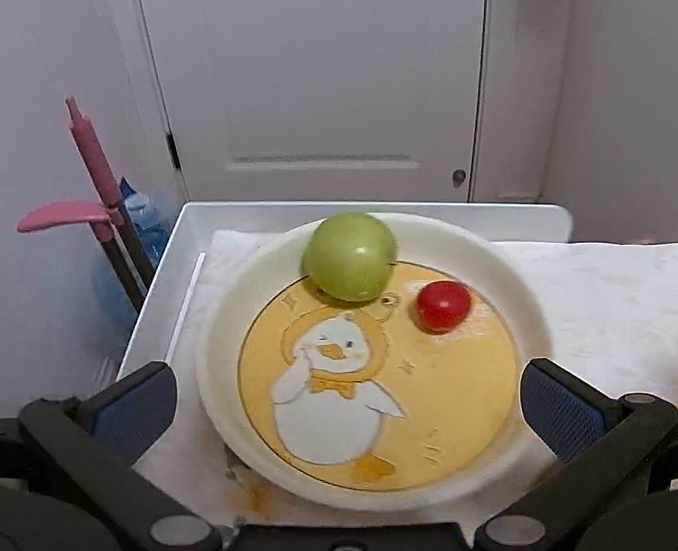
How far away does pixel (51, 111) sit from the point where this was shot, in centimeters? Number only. 94.8
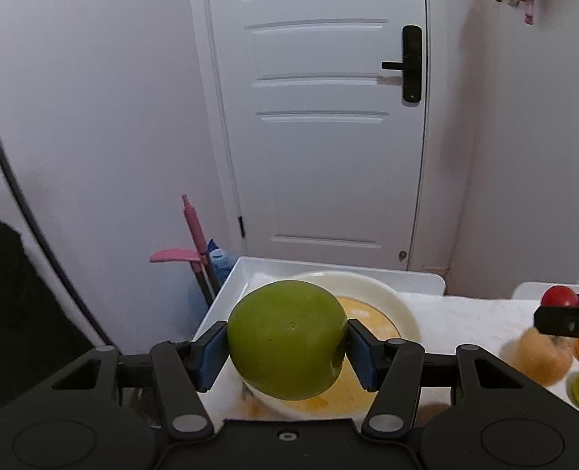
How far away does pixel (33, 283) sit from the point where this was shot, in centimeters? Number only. 45.0
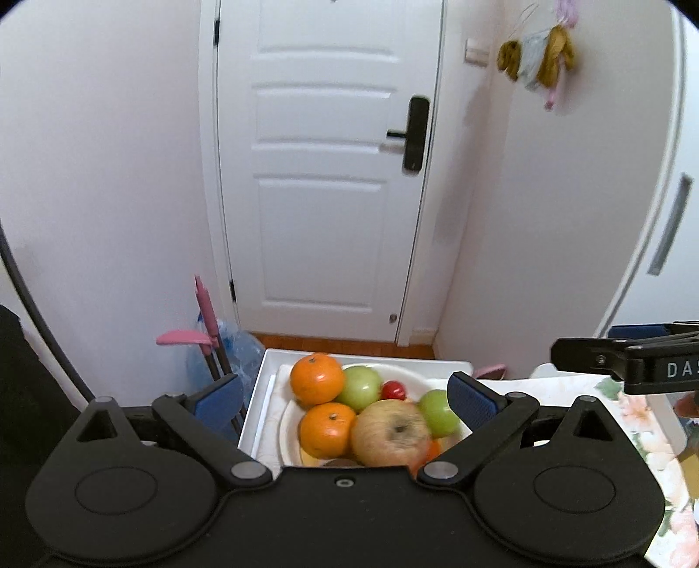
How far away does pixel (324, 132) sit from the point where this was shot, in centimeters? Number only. 103.6
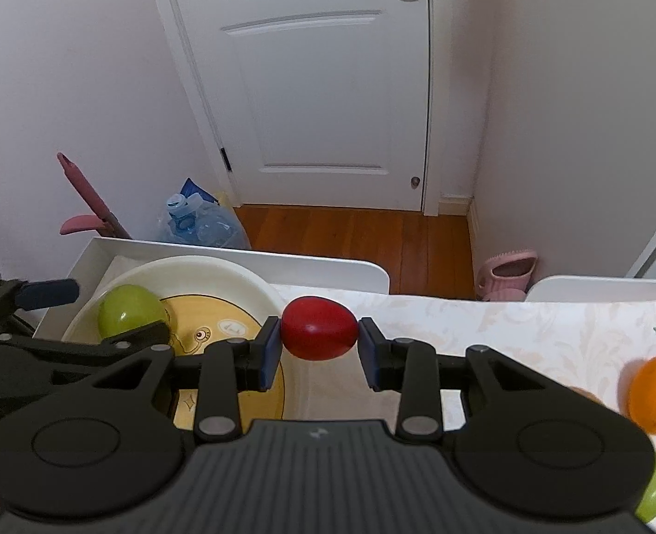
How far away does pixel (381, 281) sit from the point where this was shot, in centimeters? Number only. 24.1
